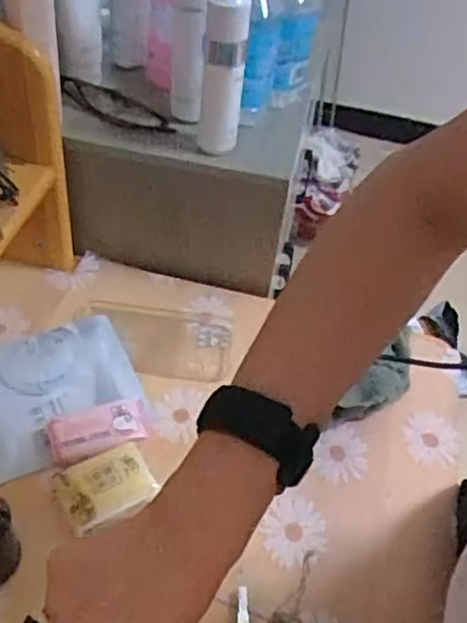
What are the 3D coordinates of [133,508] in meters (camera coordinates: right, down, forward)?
(-0.079, 0.156, 0.530)

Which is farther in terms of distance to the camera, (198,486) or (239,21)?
(239,21)

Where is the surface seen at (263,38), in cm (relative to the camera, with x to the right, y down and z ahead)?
(2.8, -26.5, 65.9)

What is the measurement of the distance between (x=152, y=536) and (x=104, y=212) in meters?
0.458

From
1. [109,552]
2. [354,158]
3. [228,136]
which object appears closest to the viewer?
[109,552]

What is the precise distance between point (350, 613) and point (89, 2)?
0.616m

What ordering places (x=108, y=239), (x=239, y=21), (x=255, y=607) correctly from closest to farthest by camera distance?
1. (x=255, y=607)
2. (x=239, y=21)
3. (x=108, y=239)

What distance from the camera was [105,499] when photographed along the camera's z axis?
53.0cm

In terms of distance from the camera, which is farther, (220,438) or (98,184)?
(98,184)

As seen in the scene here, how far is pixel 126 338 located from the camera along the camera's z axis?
26.44 inches

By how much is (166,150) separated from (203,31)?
113 millimetres

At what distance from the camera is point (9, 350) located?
2.089 ft

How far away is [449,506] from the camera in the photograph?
1.914ft

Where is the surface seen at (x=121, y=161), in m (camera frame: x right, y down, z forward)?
(-0.110, -0.147, 0.662)

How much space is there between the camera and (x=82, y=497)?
52.9 centimetres

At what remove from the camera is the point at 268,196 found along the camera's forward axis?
66.9 centimetres

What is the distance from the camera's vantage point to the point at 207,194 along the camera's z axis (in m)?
0.680

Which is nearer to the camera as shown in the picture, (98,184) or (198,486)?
(198,486)

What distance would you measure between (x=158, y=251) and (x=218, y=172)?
12.0 centimetres

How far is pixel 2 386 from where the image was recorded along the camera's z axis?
602 millimetres

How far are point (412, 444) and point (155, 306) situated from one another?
291 mm

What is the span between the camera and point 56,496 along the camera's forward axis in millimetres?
529

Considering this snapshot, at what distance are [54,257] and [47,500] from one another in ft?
0.959
